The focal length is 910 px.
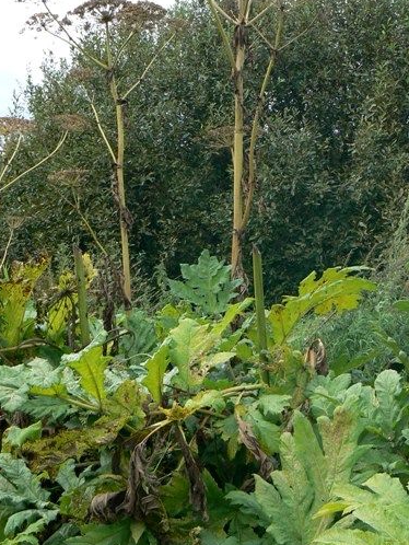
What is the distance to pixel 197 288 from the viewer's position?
3.01m

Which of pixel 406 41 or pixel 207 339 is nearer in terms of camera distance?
pixel 207 339

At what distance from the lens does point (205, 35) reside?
10.8 meters

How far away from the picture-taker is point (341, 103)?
34.2ft

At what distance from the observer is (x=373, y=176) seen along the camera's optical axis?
9.75 meters

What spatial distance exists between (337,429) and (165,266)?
860 centimetres

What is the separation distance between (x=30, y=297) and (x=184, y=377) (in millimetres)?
928

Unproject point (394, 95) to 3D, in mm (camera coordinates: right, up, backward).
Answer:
(2115, 1970, -10058)

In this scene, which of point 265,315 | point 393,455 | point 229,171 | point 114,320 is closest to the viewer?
point 393,455

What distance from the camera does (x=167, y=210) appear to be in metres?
10.6

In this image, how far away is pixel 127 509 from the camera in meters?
2.13

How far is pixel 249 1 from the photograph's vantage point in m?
5.60

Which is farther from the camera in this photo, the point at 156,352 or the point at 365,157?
the point at 365,157

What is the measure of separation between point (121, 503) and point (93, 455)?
0.48 meters

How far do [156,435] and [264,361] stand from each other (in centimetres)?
32

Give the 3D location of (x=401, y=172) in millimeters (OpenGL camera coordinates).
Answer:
(2153, 1092, -9834)

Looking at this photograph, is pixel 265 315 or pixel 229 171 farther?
pixel 229 171

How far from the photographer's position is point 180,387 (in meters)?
2.22

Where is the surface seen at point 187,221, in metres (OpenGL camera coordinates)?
(-0.19, 0.58, -10.47)

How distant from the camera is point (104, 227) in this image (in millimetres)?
10318

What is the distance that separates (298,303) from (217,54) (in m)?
8.63

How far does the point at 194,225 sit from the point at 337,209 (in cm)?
165

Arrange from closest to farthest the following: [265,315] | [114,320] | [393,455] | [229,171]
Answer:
[393,455] → [265,315] → [114,320] → [229,171]
